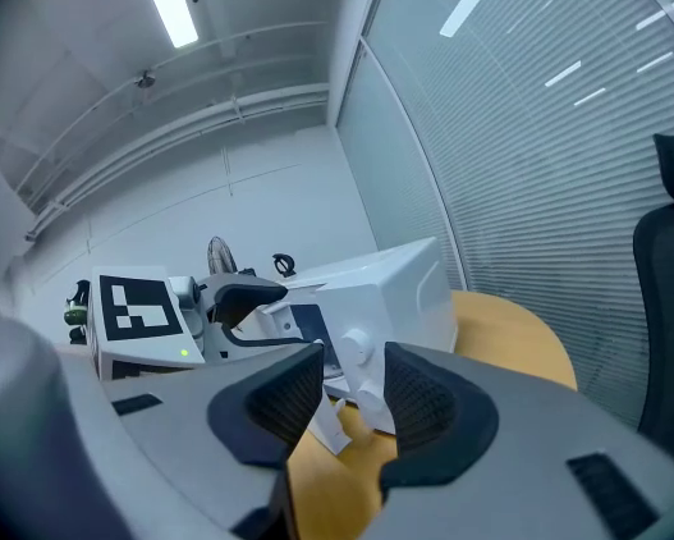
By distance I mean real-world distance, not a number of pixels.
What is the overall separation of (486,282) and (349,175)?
1746 millimetres

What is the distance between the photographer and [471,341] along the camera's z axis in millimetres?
387

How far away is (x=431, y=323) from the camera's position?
10.92 inches

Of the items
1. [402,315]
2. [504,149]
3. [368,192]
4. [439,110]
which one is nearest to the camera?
[402,315]

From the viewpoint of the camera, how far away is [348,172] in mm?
1941

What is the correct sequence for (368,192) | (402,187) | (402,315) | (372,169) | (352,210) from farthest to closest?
(352,210) → (368,192) → (372,169) → (402,187) → (402,315)

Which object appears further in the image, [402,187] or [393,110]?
[402,187]

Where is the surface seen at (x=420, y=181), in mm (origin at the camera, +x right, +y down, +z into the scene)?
(470, -499, 963)

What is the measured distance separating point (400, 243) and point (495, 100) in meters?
1.134

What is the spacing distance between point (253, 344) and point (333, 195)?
82.65 inches

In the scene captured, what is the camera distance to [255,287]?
22.7cm

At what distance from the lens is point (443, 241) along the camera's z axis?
96.3cm

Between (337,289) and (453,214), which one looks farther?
(453,214)

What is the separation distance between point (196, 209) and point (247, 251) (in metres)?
0.824

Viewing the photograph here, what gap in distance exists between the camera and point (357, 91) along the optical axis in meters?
1.144

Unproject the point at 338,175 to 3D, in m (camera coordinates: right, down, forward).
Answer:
(0.004, -1.078, 2.062)

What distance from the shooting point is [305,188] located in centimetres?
204.9

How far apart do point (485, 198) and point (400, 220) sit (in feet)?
2.344

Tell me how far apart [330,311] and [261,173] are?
227.7cm

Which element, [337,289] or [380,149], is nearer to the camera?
[337,289]

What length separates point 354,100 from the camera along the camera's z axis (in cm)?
124.1

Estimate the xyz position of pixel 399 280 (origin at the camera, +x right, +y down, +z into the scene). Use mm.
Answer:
(72, 13, 218)

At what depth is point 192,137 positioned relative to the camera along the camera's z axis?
156.6 cm
